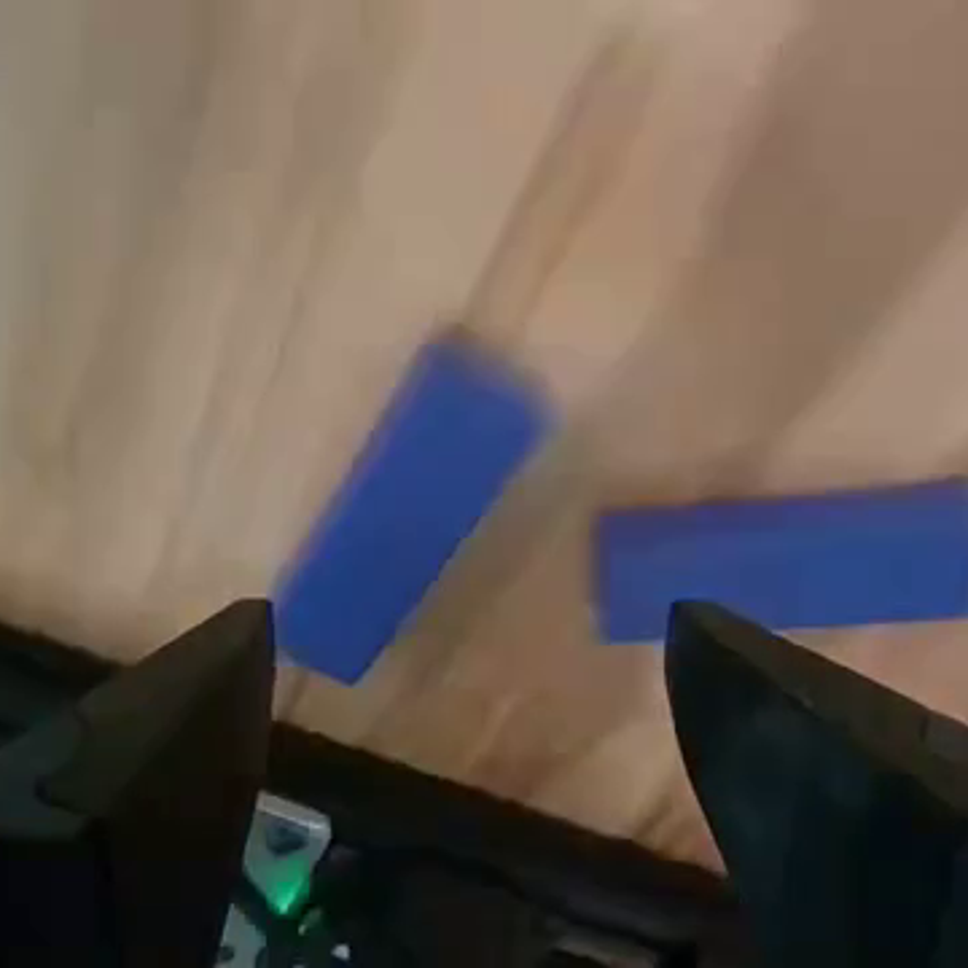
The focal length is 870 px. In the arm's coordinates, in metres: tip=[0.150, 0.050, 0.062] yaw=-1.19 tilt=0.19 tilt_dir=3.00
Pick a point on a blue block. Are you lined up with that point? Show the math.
Blue block: pixel (458, 434)
Spot straight below the gripper: (487, 429)
Error right in the image: about -0.006 m
Error up in the image: about -0.001 m
Image right, in the arm's axes = (cos(yaw), sin(yaw)) = (cos(-1.19), sin(-1.19)) = (0.372, -0.928)
Image up, in the arm's axes = (-sin(yaw), cos(yaw)) = (0.928, 0.372)
Move = error right * image right + error up * image up = -0.006 * (0.372, -0.928) + (-0.001) * (0.928, 0.372) = (-0.003, 0.005) m
Goal = tip + move = (0.150, 0.050) + (-0.003, 0.005) = (0.147, 0.055) m
Distance to move = sqrt((-0.003)^2 + 0.005^2) = 0.006 m
Lined up (within 0.02 m)? 0.006 < 0.02, so yes
